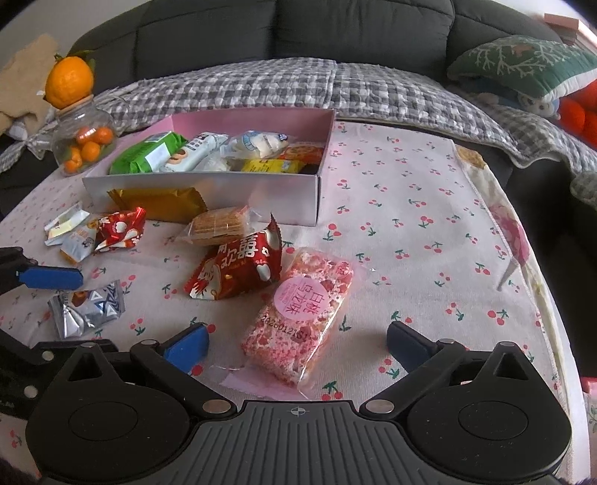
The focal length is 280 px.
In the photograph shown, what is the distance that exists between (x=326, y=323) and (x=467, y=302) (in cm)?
10.5

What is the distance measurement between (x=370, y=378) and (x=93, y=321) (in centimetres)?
17.5

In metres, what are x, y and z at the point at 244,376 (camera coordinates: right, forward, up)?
(-0.029, 0.134, -0.062)

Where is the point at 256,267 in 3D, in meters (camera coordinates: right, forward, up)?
(-0.023, 0.150, -0.005)

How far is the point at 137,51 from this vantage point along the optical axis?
0.737 metres

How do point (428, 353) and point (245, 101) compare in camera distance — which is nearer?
point (428, 353)

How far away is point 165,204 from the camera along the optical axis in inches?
8.31

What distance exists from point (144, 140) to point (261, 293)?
0.252 metres

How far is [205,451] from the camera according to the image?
0.041 m

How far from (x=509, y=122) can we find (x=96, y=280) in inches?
26.98

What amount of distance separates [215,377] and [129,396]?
87mm

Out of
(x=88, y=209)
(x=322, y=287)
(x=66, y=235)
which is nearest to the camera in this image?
(x=322, y=287)

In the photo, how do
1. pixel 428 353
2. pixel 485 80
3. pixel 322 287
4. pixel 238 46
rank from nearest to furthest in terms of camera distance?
1. pixel 428 353
2. pixel 322 287
3. pixel 485 80
4. pixel 238 46

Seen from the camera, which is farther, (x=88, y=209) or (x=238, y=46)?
(x=238, y=46)

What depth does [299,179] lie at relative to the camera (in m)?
0.192

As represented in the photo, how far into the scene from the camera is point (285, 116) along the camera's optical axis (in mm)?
338

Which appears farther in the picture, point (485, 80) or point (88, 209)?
point (485, 80)

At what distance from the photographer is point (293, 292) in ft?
0.464

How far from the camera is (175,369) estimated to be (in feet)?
0.231

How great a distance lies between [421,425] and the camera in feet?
0.153

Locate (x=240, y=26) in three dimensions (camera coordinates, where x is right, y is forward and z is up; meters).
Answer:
(-0.201, 0.689, 0.787)

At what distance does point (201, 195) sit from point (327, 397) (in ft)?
0.575

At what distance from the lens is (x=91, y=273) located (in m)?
0.187
